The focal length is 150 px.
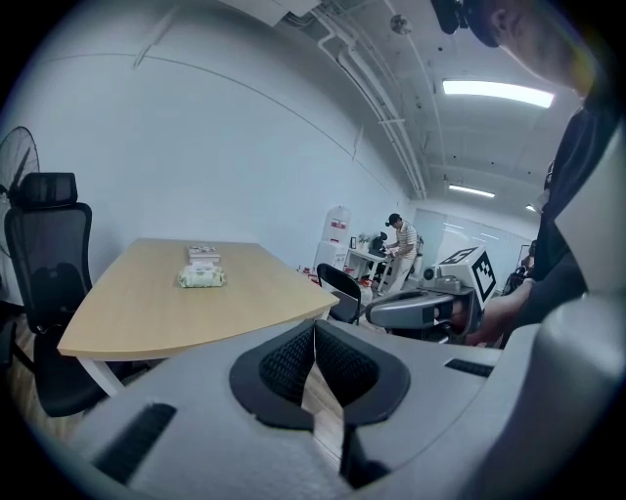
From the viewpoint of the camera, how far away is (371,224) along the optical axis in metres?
2.924

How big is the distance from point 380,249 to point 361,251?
587 millimetres

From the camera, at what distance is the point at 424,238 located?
4381 millimetres

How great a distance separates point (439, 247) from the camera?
4.006m

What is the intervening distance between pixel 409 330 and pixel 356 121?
2776 millimetres

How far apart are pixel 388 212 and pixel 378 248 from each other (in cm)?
110.6

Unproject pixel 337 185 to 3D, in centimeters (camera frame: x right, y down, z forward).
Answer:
(34.5, -87.7, 196.3)

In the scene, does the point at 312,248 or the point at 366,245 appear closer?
the point at 312,248

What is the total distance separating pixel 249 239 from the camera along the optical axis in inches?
51.89

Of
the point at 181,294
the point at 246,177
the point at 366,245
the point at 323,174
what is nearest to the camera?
the point at 181,294

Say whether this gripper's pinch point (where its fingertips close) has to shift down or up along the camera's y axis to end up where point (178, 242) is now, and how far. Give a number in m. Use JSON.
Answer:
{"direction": "up", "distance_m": 0.088}

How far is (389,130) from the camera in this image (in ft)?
6.085

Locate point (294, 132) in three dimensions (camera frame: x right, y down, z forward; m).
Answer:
(-0.192, -1.209, 1.311)

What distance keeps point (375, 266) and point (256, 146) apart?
86.04 inches

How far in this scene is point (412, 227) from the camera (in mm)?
2389

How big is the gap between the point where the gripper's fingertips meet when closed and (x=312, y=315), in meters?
0.513

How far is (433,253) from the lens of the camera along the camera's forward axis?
411.9 centimetres

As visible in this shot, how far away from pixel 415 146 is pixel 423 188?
1343 millimetres

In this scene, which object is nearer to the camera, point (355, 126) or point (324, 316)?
point (324, 316)

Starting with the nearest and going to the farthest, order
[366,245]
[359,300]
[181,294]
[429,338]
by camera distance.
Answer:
1. [429,338]
2. [181,294]
3. [359,300]
4. [366,245]

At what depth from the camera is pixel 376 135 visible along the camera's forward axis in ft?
7.581

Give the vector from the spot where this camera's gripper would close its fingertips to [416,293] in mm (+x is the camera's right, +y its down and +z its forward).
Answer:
(141, 13, 74)

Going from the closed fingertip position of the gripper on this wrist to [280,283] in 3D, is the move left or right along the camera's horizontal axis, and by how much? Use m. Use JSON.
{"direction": "left", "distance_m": 0.172}

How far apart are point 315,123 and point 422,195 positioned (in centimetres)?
462.8

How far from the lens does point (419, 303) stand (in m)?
0.141

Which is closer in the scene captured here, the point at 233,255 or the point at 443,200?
the point at 233,255

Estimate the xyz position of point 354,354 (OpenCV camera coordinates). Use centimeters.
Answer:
(2.0, 5.2, 6.1)
